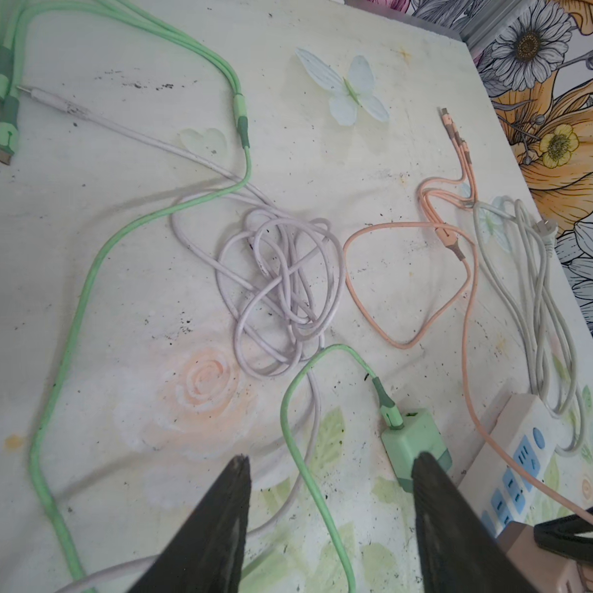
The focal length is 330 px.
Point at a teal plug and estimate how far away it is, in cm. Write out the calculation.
Pixel: (412, 435)
Edge pixels: (381, 439), (432, 418)
Span in pixels = √((432 − 381)² + (439 − 418)²) = 55 px
Real span ≈ 4.3 cm
Distance = focal length × real span / span in pixels = 330 × 4.3 / 55 = 25.8 cm
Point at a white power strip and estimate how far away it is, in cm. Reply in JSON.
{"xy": [498, 495], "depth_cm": 27.6}
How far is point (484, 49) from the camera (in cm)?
62.2
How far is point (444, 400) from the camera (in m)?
0.313
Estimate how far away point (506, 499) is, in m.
0.280
